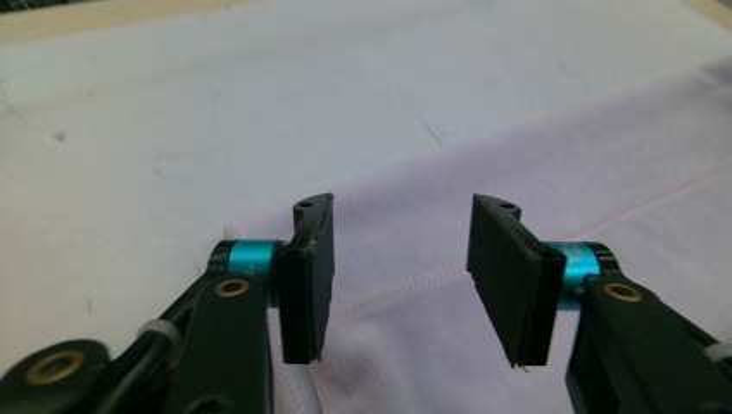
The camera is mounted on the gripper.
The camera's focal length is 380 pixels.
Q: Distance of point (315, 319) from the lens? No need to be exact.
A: 8 cm
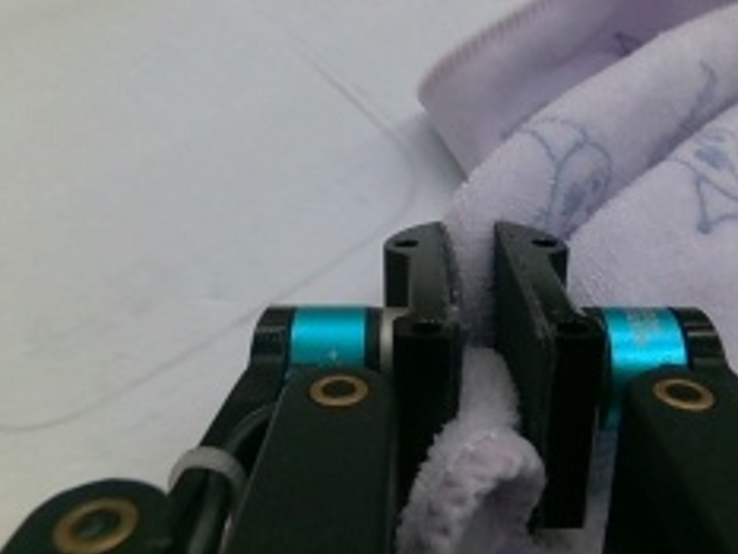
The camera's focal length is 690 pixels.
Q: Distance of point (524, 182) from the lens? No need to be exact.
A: 12 cm
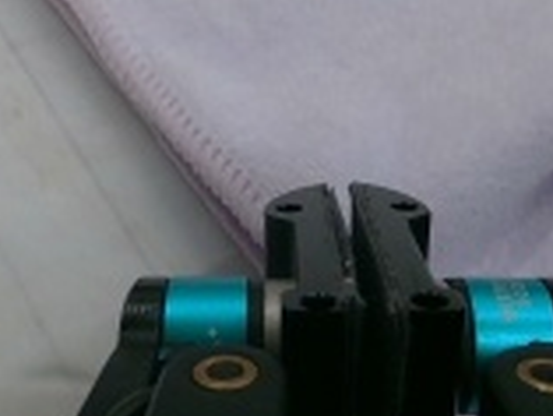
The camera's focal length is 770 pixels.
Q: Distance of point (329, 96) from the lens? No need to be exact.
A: 15 cm
